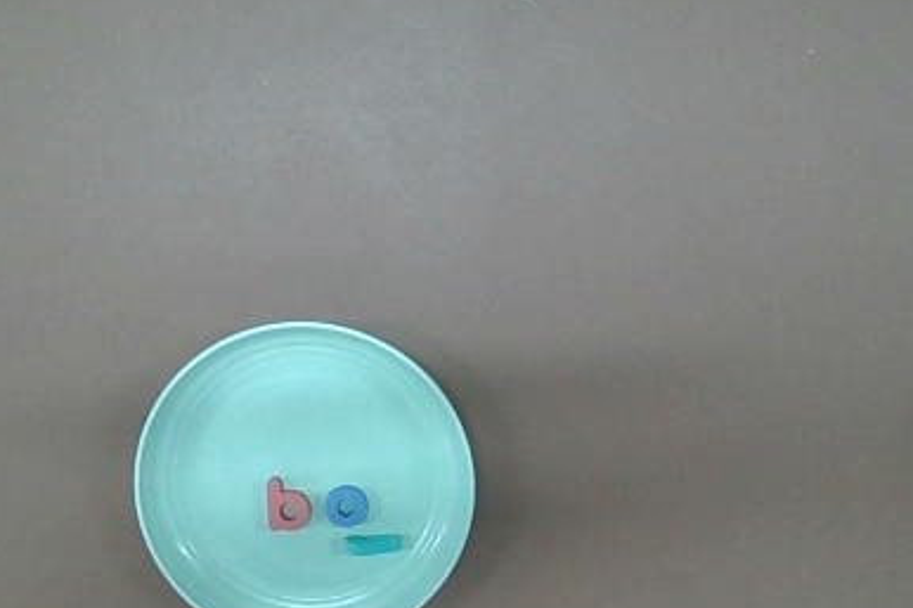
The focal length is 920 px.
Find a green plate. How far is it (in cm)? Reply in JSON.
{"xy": [322, 408], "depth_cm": 54.4}
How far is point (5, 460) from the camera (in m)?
0.558
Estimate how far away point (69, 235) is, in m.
0.530
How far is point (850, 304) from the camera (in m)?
0.534
